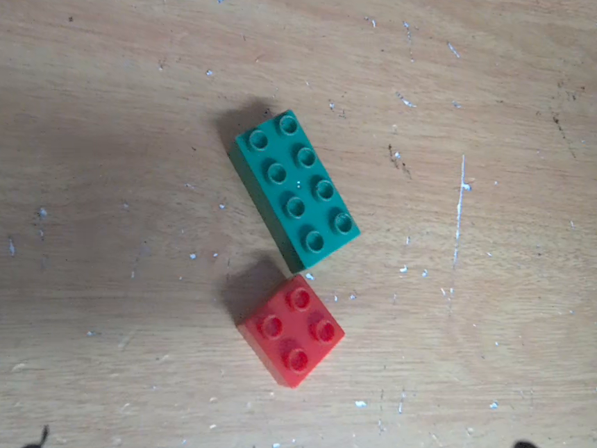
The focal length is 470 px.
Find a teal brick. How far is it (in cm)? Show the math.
Pixel: (285, 177)
Edge pixels: (257, 126), (328, 256)
Span in pixels = √((328 - 257)² + (256 - 126)²) = 148 px
Real span ≈ 6.3 cm
Depth = focal length × real span / span in pixels = 470 × 6.3 / 148 = 20.0 cm
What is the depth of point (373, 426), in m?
0.214
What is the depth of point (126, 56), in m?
0.224
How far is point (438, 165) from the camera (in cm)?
25.9
